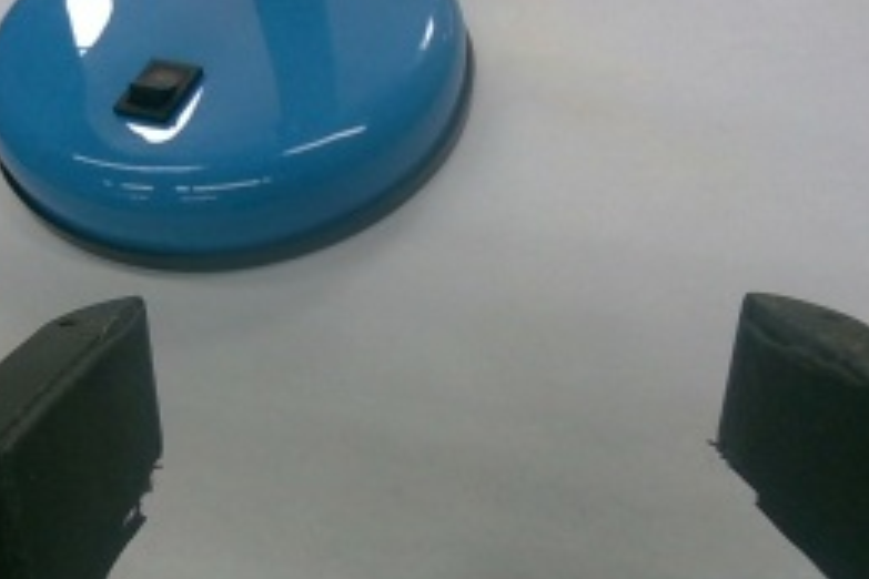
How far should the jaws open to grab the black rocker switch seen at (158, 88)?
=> 0.014m.
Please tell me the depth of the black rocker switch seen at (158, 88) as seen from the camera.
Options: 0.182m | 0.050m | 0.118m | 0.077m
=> 0.182m
